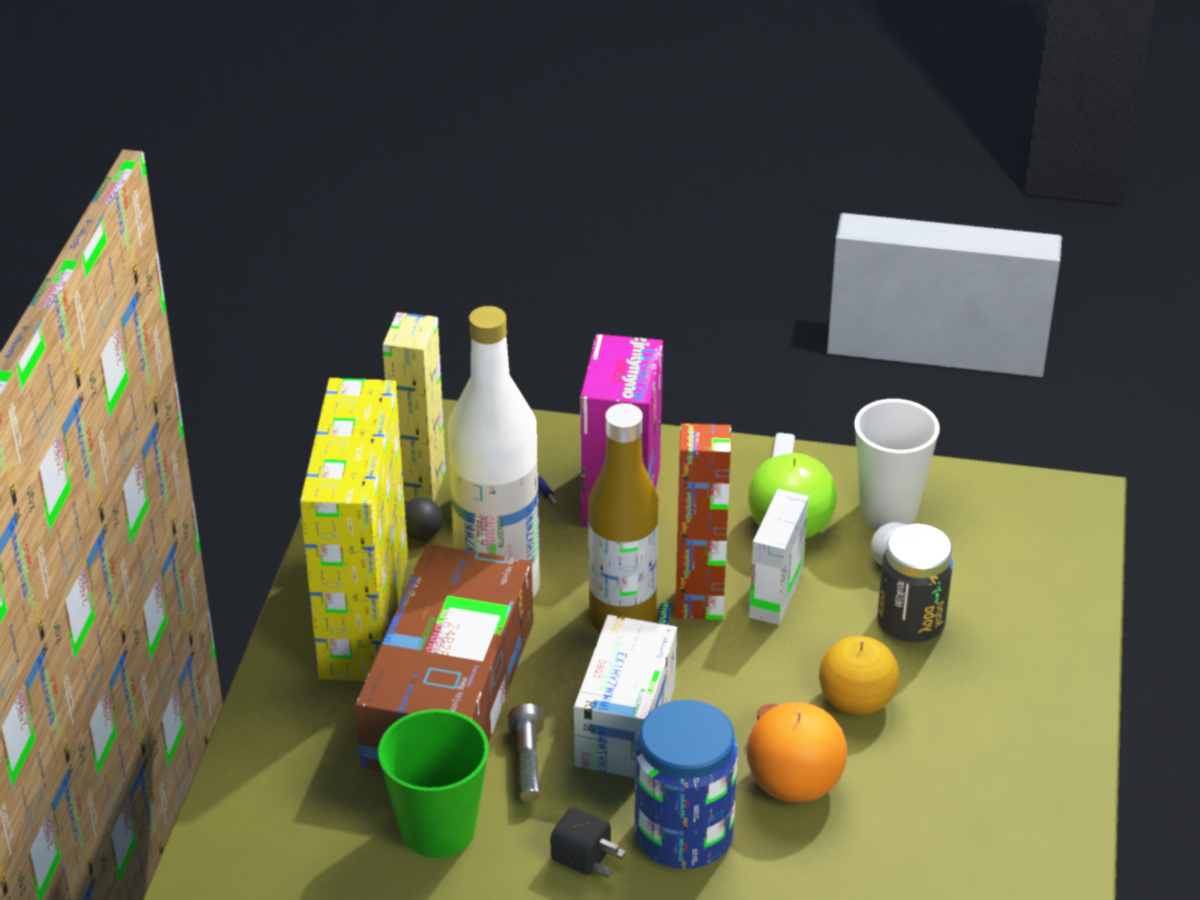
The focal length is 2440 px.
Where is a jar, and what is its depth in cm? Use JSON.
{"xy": [915, 583], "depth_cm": 210.5}
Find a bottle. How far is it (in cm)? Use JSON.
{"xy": [623, 526], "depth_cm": 207.4}
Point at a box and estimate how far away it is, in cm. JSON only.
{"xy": [354, 525], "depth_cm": 200.3}
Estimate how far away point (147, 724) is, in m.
2.521
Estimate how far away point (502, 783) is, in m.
2.030
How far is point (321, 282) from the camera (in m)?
3.831
